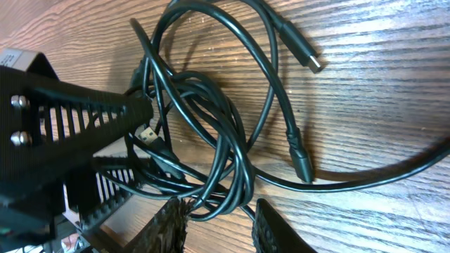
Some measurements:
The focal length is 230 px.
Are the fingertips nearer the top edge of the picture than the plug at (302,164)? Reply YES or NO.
NO
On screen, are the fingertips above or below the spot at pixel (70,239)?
above
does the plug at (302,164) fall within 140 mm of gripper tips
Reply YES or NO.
YES
